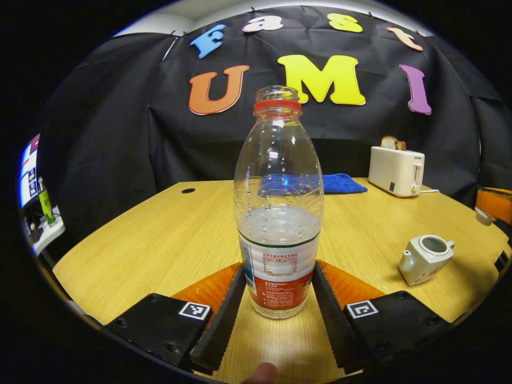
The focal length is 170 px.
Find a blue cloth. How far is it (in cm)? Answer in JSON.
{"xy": [340, 184], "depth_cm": 49.6}
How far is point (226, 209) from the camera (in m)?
0.395
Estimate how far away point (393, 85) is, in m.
0.450
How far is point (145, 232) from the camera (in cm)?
27.6
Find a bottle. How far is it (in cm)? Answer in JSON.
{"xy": [278, 172], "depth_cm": 9.1}
